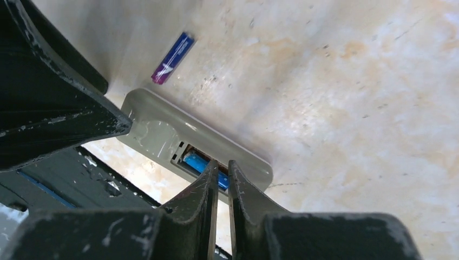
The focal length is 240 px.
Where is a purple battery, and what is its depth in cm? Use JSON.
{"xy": [182, 45], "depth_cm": 16.6}
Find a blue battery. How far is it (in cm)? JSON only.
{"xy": [198, 163], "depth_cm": 18.2}
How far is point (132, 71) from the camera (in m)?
0.186
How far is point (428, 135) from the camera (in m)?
0.174
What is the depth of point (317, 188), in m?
0.201
